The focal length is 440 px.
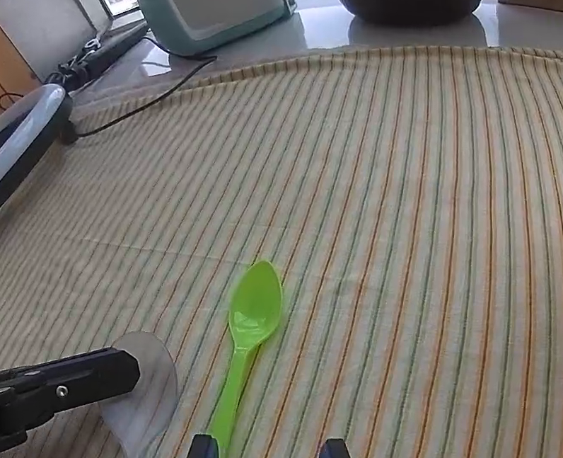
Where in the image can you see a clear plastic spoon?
(146, 401)

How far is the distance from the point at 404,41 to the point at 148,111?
0.233 m

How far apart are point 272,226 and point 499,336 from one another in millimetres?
124

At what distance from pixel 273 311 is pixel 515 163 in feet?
0.512

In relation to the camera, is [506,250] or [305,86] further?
[305,86]

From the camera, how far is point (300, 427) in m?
0.150

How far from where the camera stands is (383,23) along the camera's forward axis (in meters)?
0.392

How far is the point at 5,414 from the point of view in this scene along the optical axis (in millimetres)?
104

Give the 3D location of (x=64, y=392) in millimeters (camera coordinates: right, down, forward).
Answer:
(-83, 58, 141)

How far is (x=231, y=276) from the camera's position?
211mm

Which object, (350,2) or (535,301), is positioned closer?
(535,301)

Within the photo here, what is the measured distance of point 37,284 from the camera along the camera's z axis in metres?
0.254

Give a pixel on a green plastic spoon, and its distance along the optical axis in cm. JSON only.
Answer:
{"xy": [245, 352], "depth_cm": 17.6}

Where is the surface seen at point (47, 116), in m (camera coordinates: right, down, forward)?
(-0.202, -0.111, 0.340)

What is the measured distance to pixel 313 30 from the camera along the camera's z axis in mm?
418

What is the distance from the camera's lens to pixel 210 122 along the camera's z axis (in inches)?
12.67

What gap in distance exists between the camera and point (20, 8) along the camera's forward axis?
52.3cm

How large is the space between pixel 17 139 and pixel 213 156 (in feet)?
0.591

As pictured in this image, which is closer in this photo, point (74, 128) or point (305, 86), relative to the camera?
point (305, 86)
